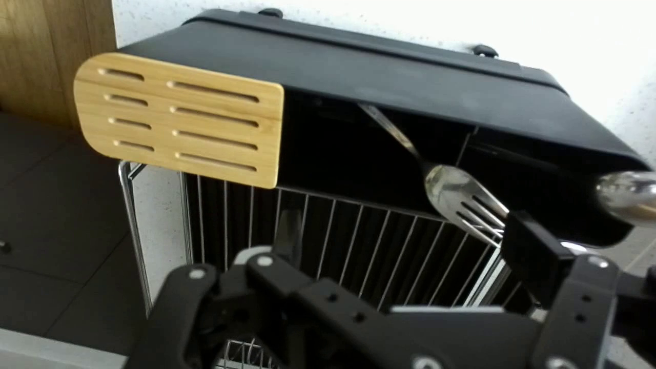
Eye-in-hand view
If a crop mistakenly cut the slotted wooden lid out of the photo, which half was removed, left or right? Left.
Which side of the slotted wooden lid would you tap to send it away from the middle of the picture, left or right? Right.
